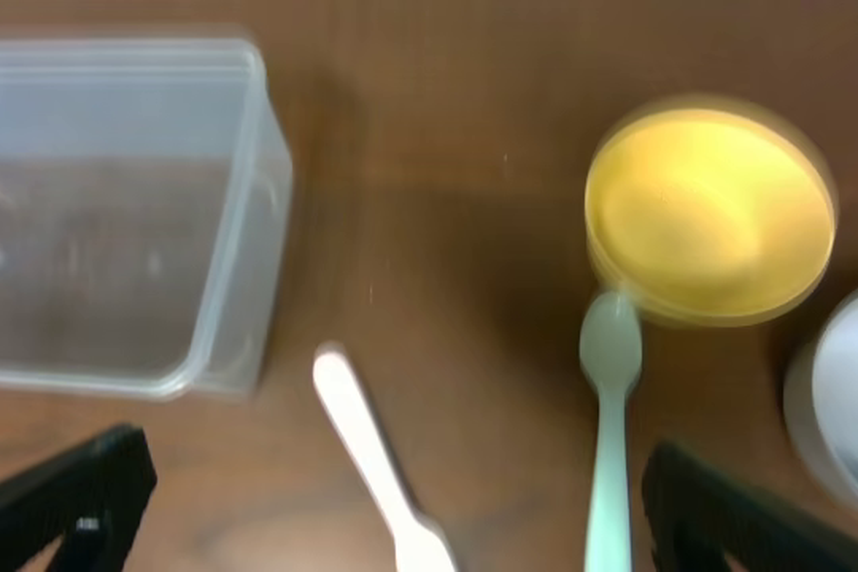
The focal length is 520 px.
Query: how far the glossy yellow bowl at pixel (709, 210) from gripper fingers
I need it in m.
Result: Roughly 0.300 m.
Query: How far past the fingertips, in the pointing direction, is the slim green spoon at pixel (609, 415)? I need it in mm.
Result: Roughly 149 mm.
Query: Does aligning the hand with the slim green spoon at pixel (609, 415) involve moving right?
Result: Yes.
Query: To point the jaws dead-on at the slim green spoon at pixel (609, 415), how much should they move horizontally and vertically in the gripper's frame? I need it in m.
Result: 0.116 m right and 0.107 m down.
